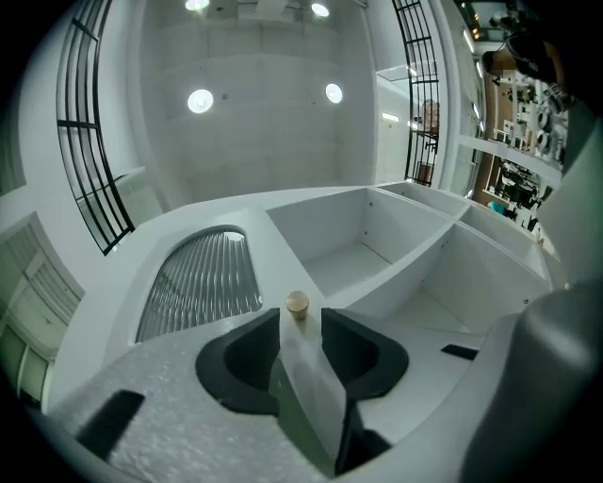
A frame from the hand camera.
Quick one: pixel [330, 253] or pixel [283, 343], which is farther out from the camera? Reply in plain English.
Pixel [330, 253] sits farther back.

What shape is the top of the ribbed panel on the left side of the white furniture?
Its top is rounded, like an arch.

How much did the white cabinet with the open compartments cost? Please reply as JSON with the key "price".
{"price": "can't tell from the photo"}

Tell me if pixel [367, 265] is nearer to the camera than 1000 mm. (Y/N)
Y

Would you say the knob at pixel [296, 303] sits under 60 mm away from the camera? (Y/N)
N

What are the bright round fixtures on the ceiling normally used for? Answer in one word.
Lighting

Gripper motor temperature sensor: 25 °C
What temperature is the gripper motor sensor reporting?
25 °C

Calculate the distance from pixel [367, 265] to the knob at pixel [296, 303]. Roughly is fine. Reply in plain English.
They're about 457 mm apart.

